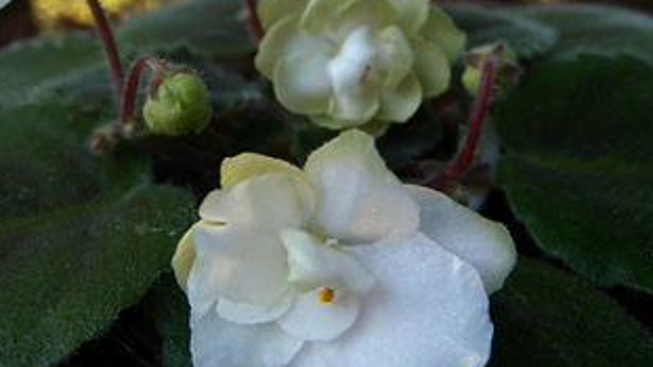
- How far from the camera would you say the white ruffled flower at (339, 286) is in cm?
- The camera is 14.0 cm from the white ruffled flower at (339, 286).
- what is distance of pixel (599, 101) to the camera
(Unit: cm)
- 21.0 cm or so.
- is pixel (301, 53) nearer to camera compared to pixel (429, 319)
- No.
- Checking: how far is pixel (450, 246) from my camera right now in cm?
- Roughly 14.8 cm.
- What is the direct line distance between pixel (599, 101) and the white ruffled flower at (339, 286) in cm?
- They're about 8.7 cm apart.
- What's the as-the-crow-flies distance from pixel (301, 53) to pixel (429, 319) in cm?
- Somewhere around 5.4 cm.
